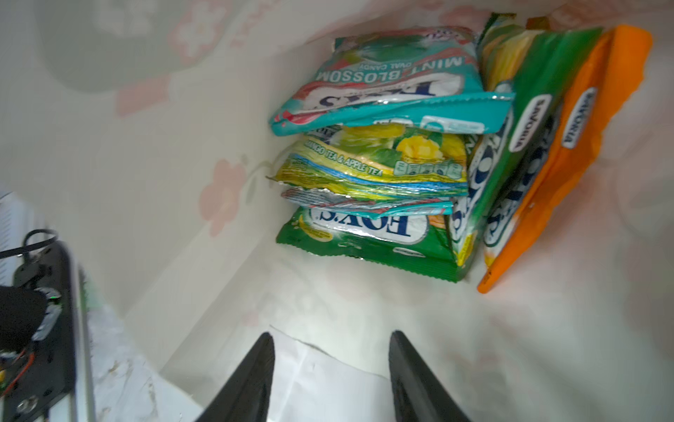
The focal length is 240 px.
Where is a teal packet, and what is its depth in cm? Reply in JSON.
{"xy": [403, 76], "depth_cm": 15.2}
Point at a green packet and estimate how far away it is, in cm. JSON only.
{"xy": [405, 242], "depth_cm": 19.6}
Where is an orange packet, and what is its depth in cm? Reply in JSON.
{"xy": [609, 75], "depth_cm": 10.4}
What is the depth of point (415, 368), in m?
0.072
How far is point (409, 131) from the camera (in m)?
0.178
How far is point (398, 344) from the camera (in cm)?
8.4
